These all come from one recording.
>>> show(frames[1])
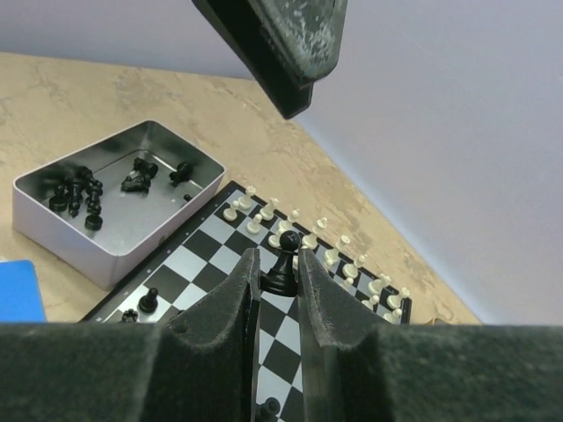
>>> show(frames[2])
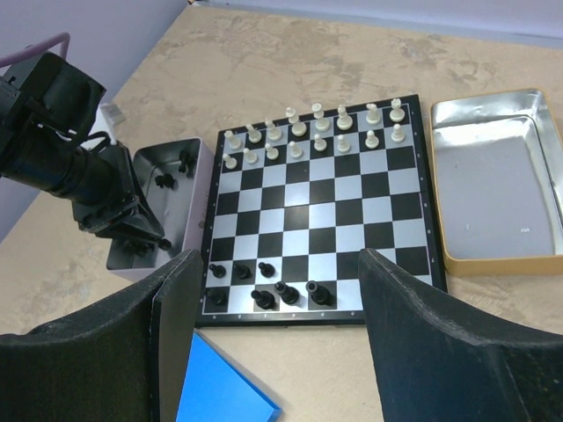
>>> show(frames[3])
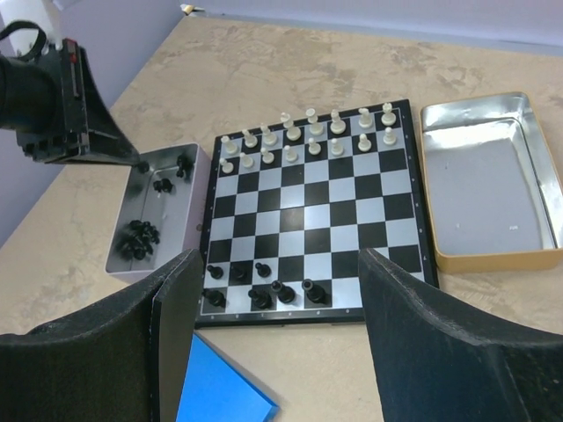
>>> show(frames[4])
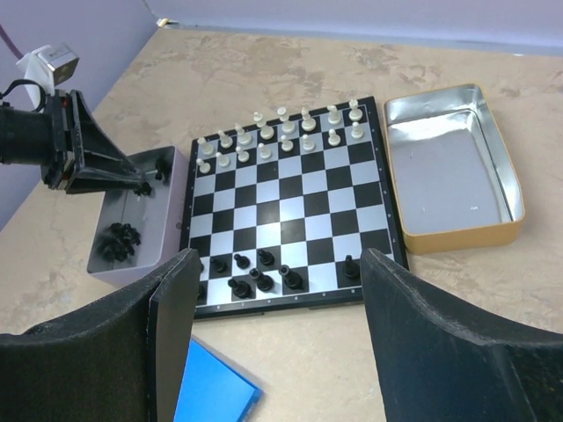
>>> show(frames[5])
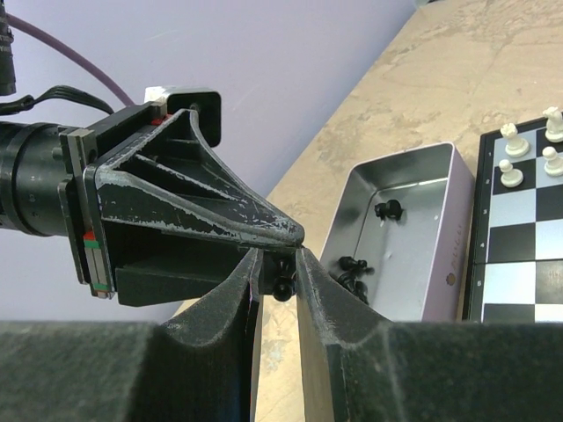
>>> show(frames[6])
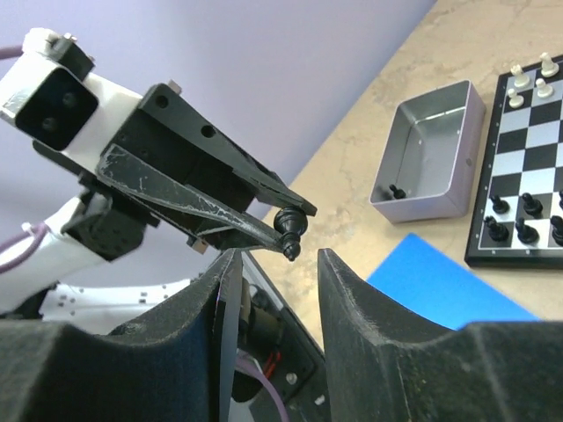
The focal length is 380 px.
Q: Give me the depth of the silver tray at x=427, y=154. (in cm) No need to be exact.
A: 56
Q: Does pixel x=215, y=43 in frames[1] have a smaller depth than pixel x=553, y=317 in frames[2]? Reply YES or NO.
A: NO
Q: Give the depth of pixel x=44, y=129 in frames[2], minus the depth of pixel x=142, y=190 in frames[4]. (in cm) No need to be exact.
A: -23
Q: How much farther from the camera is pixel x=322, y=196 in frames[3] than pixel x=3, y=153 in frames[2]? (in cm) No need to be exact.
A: 15
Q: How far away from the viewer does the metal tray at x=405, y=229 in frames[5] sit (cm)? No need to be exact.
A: 37
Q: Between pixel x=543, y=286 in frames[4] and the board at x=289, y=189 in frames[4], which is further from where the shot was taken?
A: board at x=289, y=189 in frames[4]
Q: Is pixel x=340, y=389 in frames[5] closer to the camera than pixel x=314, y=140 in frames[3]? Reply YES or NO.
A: YES
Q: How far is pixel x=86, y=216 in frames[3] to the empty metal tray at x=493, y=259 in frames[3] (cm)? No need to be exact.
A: 58
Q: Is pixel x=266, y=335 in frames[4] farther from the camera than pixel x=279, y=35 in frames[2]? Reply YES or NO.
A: NO
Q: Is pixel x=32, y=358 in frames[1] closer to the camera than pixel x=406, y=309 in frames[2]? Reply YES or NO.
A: YES
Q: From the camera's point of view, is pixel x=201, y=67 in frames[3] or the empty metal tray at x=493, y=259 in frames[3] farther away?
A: pixel x=201, y=67 in frames[3]
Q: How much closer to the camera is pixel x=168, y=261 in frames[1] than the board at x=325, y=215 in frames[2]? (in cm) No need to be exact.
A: 8
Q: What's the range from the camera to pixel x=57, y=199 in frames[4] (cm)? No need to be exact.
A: 66
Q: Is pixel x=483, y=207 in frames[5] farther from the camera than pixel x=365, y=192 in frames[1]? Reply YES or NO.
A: NO
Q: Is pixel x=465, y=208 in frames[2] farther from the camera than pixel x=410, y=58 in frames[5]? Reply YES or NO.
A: NO
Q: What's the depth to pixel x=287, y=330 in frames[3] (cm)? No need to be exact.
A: 43
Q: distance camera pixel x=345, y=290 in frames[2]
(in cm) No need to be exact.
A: 40
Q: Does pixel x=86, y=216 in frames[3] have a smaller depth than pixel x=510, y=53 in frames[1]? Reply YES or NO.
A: NO
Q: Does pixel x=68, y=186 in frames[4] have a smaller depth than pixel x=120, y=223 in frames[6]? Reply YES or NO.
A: NO
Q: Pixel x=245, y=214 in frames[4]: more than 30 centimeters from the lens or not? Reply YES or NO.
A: YES
